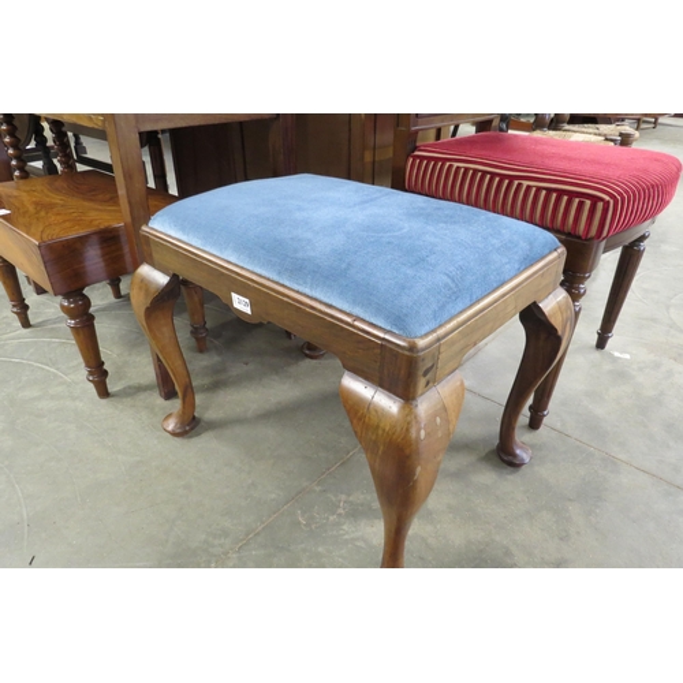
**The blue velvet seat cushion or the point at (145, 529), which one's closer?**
blue velvet seat cushion

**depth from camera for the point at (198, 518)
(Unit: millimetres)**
1132

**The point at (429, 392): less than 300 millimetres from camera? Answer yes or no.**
No.

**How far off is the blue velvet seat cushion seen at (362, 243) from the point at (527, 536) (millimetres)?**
541

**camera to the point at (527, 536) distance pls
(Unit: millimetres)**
1108

